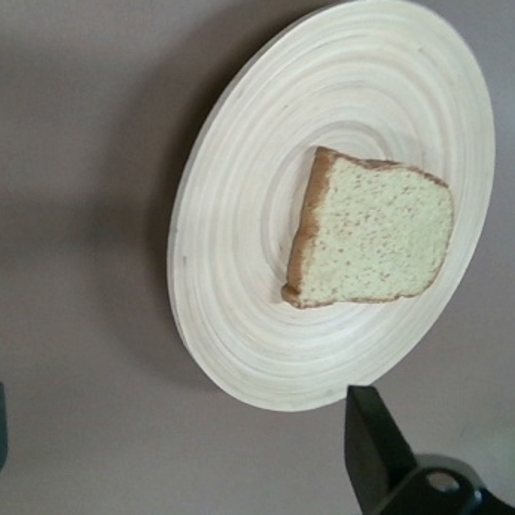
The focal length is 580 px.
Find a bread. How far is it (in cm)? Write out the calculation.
Pixel: (377, 218)
Endpoints: (358, 301), (389, 161)
Span in the image = sqrt((389 - 358)^2 + (301 - 161)^2) = 143 px
Real span ≈ 11.1 cm
Distance from the camera = focal length * real span / span in the image = 580 * 11.1 / 143 = 45.0 cm
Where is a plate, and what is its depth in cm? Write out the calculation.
Pixel: (371, 76)
Endpoints: (235, 396), (428, 10)
Span in the image = sqrt((428 - 235)^2 + (396 - 10)^2) = 432 px
Real span ≈ 29.9 cm
Distance from the camera = focal length * real span / span in the image = 580 * 29.9 / 432 = 40.1 cm
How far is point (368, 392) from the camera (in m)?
0.144
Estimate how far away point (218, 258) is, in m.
0.378
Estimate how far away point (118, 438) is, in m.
0.411
